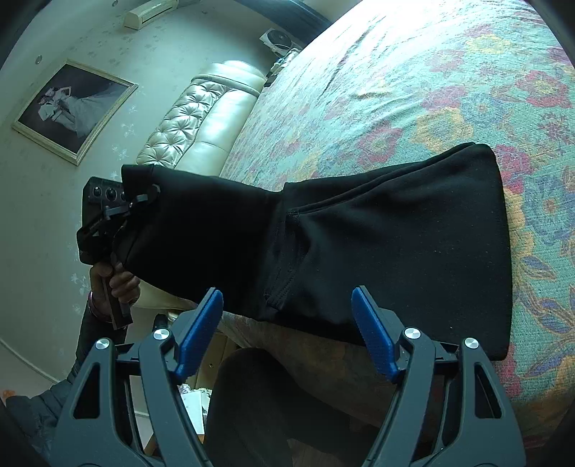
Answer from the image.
- Depth-wise, pixel (214, 310) or pixel (390, 229): which comes first?
= pixel (214, 310)
- Compute the depth of pixel (235, 49) in camera coordinates. Use millimeters. Digits only.
= 1737
- distance pixel (214, 310) and pixel (254, 83)
Use millimeters. Digits only.
= 1838
